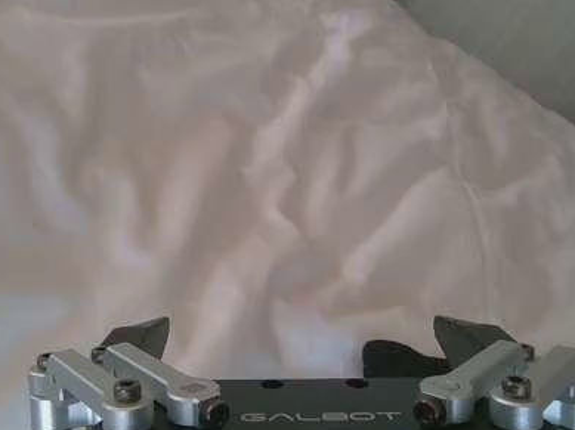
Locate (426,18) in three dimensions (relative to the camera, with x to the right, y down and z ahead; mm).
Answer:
(770, -1093, 3220)

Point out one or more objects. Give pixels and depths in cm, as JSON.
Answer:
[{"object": "white duvet", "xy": [241, 115], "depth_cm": 47.1}]

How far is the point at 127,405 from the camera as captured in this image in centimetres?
12.4

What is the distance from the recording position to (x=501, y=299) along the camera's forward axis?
17.95 inches

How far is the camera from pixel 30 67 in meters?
0.329

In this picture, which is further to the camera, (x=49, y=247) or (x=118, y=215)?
(x=118, y=215)

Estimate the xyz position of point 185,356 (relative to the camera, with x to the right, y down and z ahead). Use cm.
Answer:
(-4.3, 6.0, 24.9)

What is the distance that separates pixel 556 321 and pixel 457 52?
96.0cm

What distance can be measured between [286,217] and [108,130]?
127 millimetres

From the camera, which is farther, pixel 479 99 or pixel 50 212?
pixel 479 99

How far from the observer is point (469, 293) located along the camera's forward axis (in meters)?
0.437

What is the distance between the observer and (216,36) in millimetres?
556

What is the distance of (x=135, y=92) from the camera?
400 mm

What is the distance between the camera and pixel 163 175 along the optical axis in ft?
1.145

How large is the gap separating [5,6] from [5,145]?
0.459 feet

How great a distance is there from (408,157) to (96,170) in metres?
0.352

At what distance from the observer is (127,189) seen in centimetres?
31.9

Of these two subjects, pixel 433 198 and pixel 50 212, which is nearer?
pixel 50 212
